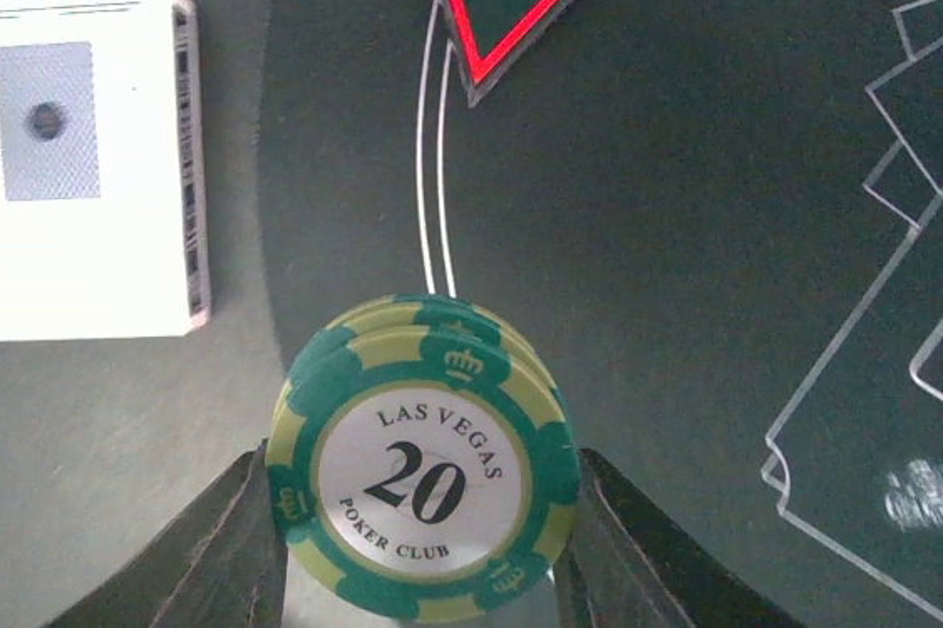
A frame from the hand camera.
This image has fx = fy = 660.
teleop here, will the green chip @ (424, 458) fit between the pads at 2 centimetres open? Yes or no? no
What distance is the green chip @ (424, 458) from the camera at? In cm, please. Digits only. 7.9
